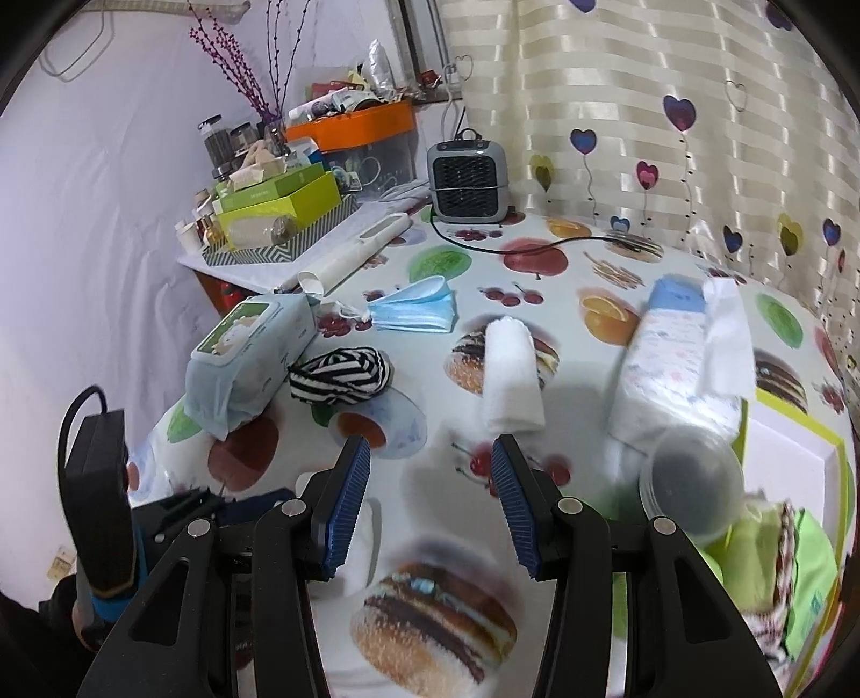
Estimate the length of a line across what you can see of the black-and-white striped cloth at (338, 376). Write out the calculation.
Actual size ≈ 8.6 cm
Opposite edges: (287, 379), (391, 374)
Size in the image = √((391 − 287)² + (379 − 374)²) = 104 px
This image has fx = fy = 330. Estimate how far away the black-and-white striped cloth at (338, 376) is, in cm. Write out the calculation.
Depth = focal length × actual size / size in the image = 330 × 8.6 / 104 = 27.3 cm
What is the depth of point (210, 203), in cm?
63.9
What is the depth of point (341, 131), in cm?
53.2
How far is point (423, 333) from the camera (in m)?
0.321
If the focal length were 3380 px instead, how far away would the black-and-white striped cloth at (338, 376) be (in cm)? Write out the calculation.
Depth = focal length × actual size / size in the image = 3380 × 8.6 / 104 = 279.5 cm
